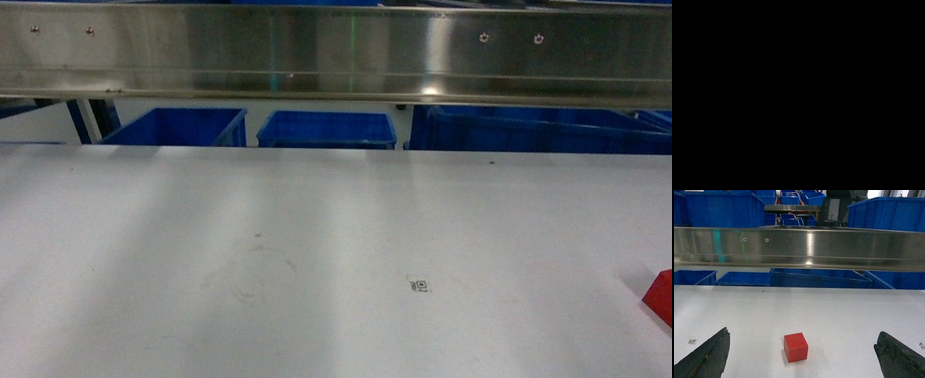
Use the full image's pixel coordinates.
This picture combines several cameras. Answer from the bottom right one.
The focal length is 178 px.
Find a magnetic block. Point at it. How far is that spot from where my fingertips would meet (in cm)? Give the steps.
Where the fingertips would meet: at (803, 336), depth ≈ 10.1 cm
Magnetic block: at (796, 347), depth ≈ 30.1 cm
Forward = object depth - fingertip depth = 30.1 - 10.1 = 20.0 cm
Right of the fingertips ≈ 0.7 cm
Down from the fingertips ≈ 6.5 cm
Distance = sqrt(forward^2 + right^2 + down^2) = sqrt(20.0^2 + 0.7^2 + 6.5^2) = 21.0 cm
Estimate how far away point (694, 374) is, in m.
0.068
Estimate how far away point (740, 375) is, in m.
0.291
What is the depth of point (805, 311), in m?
0.449
